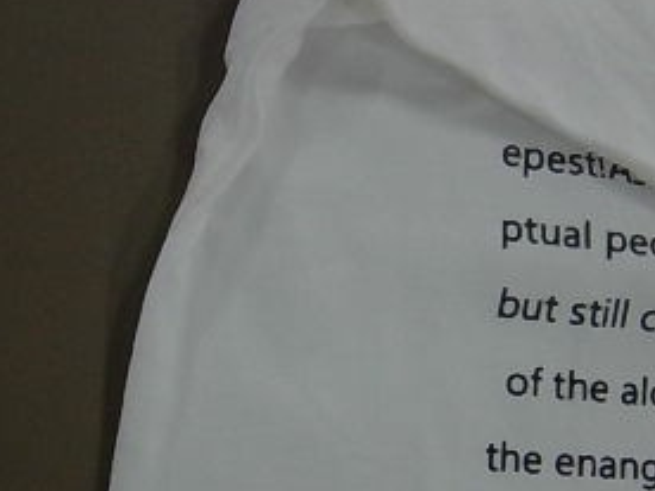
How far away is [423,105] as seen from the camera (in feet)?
1.089

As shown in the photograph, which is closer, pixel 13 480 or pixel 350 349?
pixel 13 480

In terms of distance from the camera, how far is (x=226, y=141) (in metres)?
0.310

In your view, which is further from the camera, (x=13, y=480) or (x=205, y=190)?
(x=205, y=190)

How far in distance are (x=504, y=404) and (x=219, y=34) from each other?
13.4 centimetres

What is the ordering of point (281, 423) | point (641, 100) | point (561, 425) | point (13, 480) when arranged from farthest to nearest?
point (641, 100), point (561, 425), point (281, 423), point (13, 480)

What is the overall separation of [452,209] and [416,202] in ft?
0.036

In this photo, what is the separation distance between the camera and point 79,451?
0.286 meters

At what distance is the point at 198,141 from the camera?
309 millimetres

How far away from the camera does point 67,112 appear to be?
0.988ft

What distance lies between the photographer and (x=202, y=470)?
0.960 ft

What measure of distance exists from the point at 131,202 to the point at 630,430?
6.37 inches

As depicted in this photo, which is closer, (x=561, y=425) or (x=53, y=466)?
(x=53, y=466)

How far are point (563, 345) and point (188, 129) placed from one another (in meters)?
0.127

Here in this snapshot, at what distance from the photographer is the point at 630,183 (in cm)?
34.8

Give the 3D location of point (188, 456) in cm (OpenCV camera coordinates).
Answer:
(-3.7, 5.7, 29.2)

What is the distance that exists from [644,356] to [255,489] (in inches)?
4.99

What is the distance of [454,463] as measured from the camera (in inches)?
12.44

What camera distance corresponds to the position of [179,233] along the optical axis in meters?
0.301

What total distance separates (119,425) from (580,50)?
0.178 meters

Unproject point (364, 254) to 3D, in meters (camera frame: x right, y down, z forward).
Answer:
(0.010, 0.003, 0.318)

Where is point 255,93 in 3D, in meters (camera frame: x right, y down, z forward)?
(-0.021, -0.042, 0.316)

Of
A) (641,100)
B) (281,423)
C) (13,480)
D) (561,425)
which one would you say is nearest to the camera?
(13,480)
